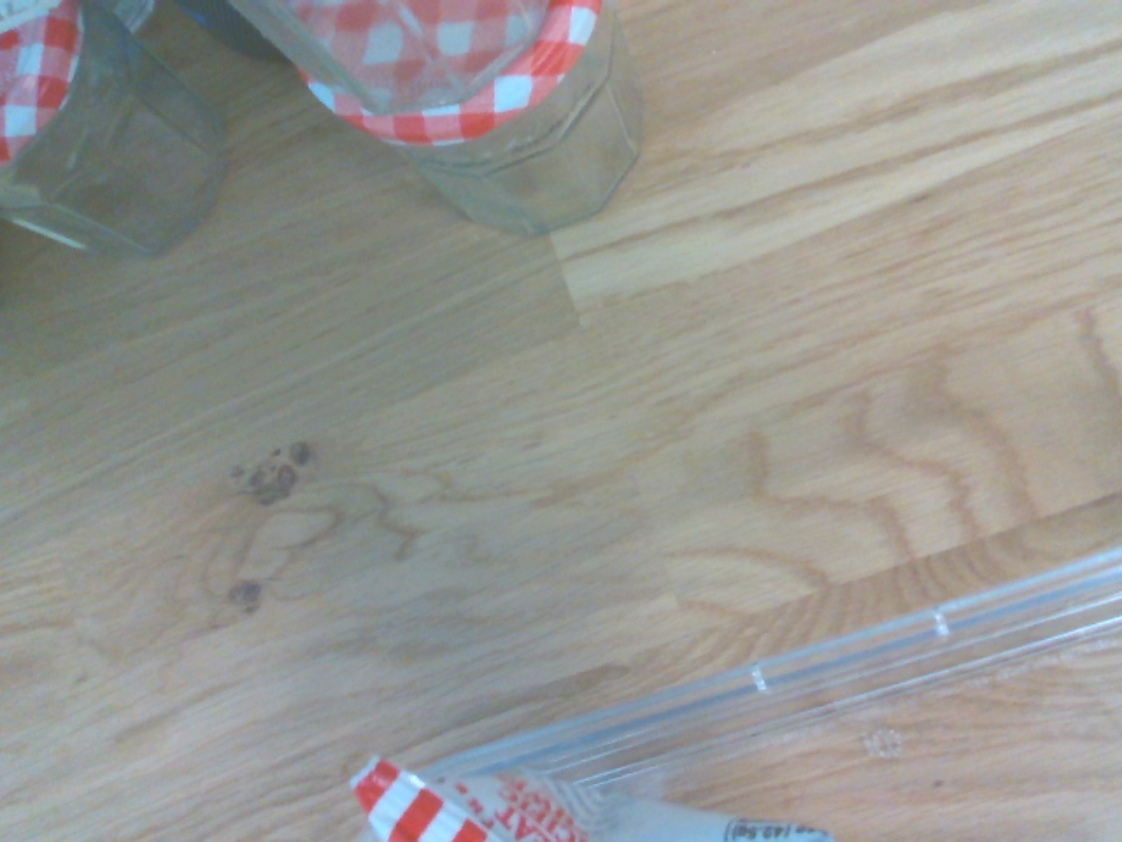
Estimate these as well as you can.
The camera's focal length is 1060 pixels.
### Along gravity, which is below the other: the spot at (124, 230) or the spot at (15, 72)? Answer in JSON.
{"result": "spot at (124, 230)"}

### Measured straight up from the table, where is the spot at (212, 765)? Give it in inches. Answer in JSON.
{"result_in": 0.0}

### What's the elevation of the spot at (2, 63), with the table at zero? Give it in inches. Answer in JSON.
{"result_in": 3.7}

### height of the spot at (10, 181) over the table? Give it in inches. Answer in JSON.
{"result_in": 3.0}

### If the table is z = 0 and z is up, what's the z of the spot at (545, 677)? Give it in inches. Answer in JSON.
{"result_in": 0.0}

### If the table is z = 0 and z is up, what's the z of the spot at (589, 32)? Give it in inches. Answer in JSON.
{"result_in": 3.6}

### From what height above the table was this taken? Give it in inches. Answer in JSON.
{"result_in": 12.9}

